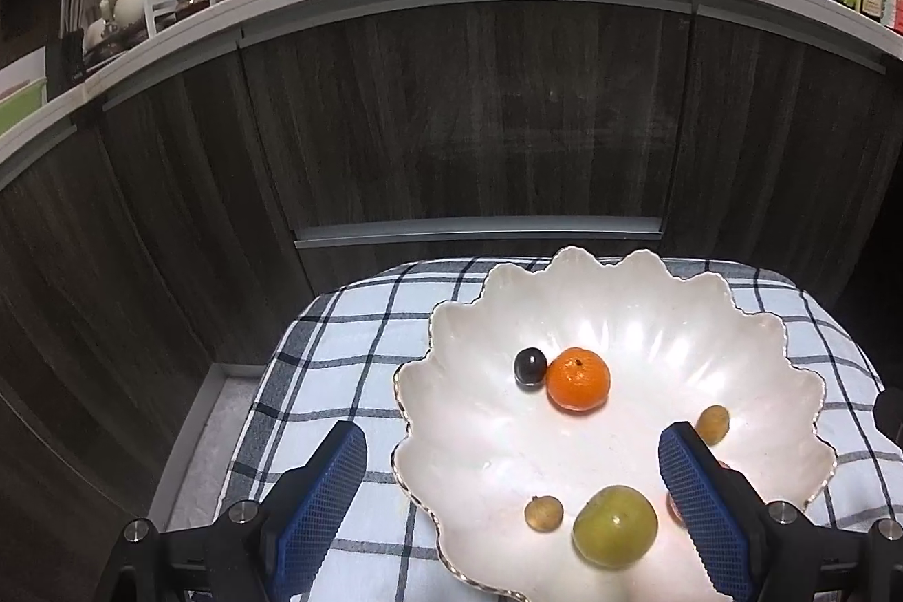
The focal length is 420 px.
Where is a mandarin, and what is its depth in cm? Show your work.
Position in the image: (578, 379)
Opposite edges: (572, 414), (583, 348)
Apparent size = √((583 − 572)² + (414 − 348)²) = 67 px
Real size ≈ 4.7 cm
Depth = focal length × real size / apparent size = 420 × 4.7 / 67 = 29.5 cm
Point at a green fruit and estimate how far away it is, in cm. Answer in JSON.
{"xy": [614, 525], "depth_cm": 20.0}
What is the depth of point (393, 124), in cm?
50.2
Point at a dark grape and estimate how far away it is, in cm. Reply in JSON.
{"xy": [529, 367], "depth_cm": 30.6}
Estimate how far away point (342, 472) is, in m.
0.093
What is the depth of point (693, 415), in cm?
29.6
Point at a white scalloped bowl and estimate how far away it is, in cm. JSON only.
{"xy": [724, 341], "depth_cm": 30.8}
